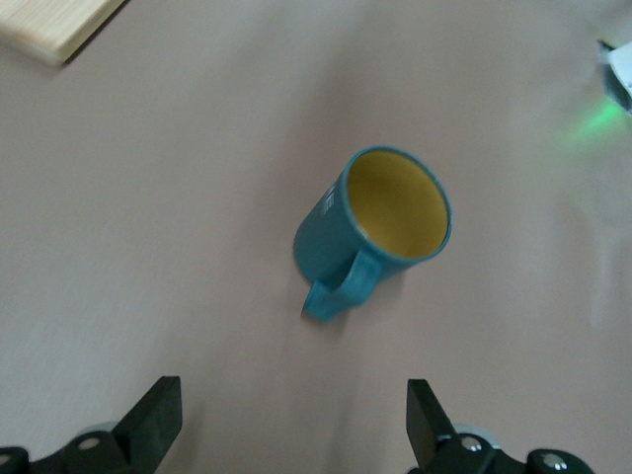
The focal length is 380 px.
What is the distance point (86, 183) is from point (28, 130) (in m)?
0.052

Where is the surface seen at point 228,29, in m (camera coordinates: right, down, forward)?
(-0.087, -0.204, 0.365)

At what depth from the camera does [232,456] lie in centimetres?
22.3

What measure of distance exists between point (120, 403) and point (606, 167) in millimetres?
668

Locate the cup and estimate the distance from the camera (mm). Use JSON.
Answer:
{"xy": [380, 232], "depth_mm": 279}

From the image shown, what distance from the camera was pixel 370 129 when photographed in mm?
389

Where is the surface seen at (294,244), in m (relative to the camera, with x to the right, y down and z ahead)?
(-0.019, 0.002, 0.293)

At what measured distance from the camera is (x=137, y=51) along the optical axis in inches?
12.32

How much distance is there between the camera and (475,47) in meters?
0.549

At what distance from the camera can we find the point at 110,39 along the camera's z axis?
1.007 feet

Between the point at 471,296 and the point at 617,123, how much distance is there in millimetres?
525

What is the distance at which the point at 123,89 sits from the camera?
29.4 cm

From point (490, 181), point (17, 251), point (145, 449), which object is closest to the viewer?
point (145, 449)

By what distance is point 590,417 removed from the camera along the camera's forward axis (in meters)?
0.346

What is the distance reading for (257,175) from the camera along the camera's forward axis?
31.1cm

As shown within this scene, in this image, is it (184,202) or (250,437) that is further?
(184,202)

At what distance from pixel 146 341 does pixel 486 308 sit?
285mm

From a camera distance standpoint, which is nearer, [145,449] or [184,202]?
[145,449]
